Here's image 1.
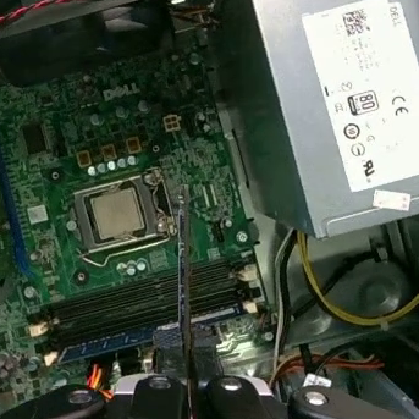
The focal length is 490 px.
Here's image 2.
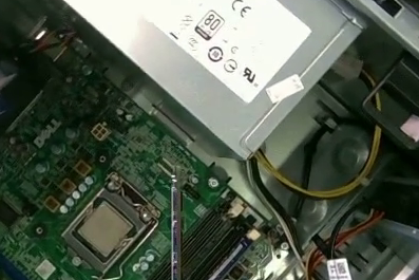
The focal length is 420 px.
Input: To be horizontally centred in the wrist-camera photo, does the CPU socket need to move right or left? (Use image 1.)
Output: Right.
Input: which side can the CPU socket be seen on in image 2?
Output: Left.
